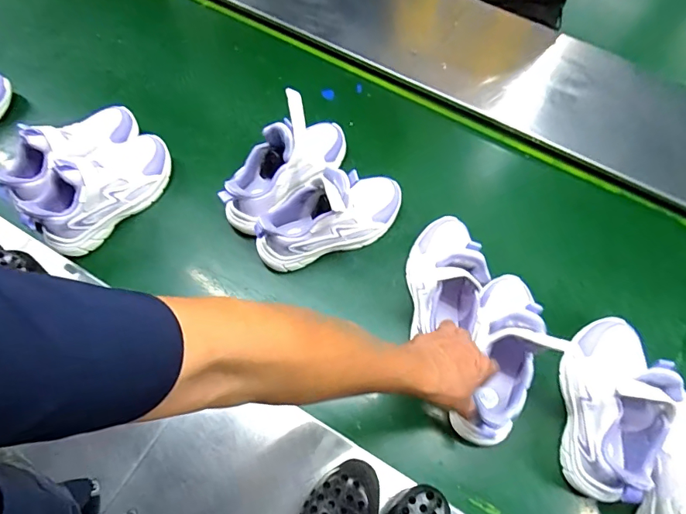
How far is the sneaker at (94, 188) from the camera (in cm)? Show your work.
Edge pixels: (42, 238), (162, 140)
Physical span across the view: about 23.6 cm
Span in the image = sqrt((162 - 42)^2 + (238 - 140)^2) = 155 px
Focal length: about 440 px
Depth = focal length * physical span / span in the image = 440 * 23.6 / 155 = 67.0 cm
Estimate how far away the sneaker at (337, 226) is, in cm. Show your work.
Edge pixels: (255, 240), (401, 189)
Physical span across the view: about 22.2 cm
Span in the image = sqrt((401 - 255)^2 + (240 - 189)^2) = 155 px
Depth = focal length * physical span / span in the image = 440 * 22.2 / 155 = 63.0 cm
